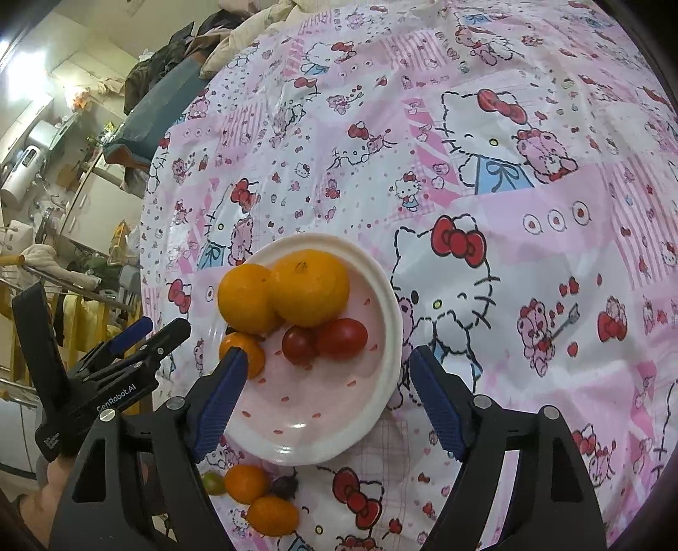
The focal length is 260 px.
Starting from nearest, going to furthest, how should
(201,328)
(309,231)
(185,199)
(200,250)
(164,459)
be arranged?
1. (164,459)
2. (309,231)
3. (201,328)
4. (200,250)
5. (185,199)

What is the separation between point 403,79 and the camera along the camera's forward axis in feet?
0.79

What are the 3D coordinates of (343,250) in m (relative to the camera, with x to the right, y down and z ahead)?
(0.012, -0.025, 0.208)

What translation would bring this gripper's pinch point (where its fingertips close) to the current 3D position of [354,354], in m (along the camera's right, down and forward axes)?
(0.017, 0.016, 0.055)

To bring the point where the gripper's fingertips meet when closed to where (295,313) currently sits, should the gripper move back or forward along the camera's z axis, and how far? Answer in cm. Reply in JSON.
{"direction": "forward", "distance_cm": 5.9}

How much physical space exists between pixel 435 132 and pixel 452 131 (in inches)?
0.67

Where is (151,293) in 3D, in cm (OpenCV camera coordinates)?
(-32.3, 2.1, 39.9)

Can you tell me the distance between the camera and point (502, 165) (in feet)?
0.53

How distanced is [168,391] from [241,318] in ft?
0.59

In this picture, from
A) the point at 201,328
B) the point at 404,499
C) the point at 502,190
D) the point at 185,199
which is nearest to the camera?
the point at 404,499

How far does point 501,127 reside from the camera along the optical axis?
16.5cm

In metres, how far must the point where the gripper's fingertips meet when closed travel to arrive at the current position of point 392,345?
0.05

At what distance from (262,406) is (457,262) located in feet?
0.66

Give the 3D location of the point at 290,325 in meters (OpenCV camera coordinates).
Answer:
(-0.035, 0.040, 0.234)

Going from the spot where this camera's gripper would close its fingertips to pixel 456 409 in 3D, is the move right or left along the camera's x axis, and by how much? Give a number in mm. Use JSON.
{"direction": "right", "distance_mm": 40}

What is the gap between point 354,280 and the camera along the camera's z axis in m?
0.20

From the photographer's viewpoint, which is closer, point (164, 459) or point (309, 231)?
point (164, 459)

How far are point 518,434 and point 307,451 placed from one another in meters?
0.15

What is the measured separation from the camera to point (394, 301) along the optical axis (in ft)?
0.56

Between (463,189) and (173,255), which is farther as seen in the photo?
(173,255)

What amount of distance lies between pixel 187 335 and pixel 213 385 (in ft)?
0.43

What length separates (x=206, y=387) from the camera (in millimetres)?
82

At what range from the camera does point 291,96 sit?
31.8 cm

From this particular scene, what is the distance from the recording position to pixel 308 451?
0.16 m

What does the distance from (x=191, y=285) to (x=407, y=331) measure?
272 mm

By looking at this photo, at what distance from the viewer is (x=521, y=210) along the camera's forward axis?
0.14 metres
